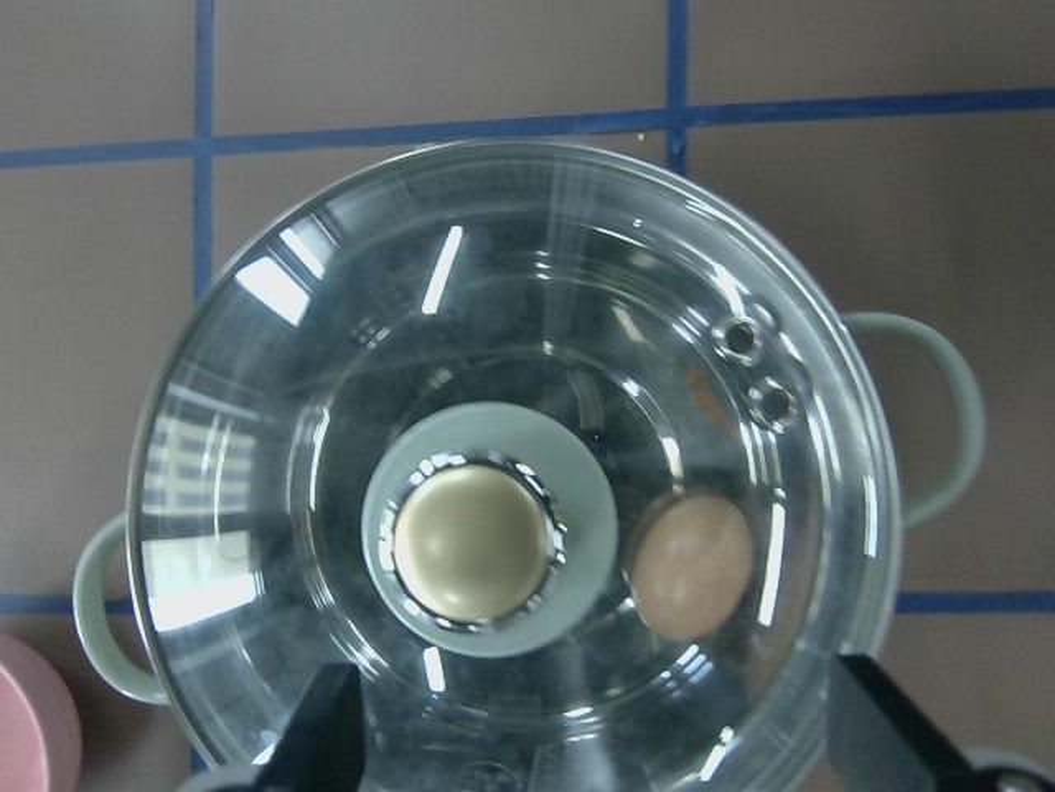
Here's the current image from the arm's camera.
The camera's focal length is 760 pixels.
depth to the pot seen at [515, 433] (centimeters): 21.2
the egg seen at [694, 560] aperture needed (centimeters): 4.7
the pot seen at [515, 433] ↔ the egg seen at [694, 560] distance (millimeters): 117
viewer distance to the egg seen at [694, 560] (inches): 11.5
